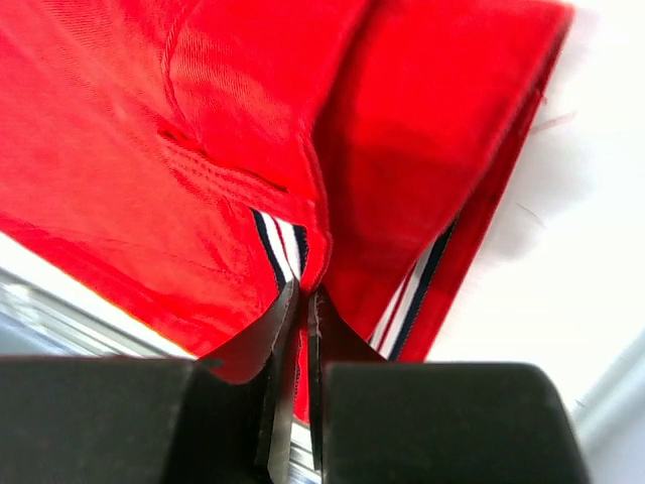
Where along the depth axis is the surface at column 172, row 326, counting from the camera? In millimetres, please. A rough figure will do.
around 277 mm
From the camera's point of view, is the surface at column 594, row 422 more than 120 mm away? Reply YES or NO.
YES
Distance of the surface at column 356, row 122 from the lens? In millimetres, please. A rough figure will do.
around 137 mm
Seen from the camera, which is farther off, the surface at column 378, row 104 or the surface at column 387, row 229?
the surface at column 387, row 229
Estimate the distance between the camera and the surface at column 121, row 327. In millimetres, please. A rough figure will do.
around 345 mm
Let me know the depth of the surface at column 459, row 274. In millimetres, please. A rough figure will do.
around 160 mm
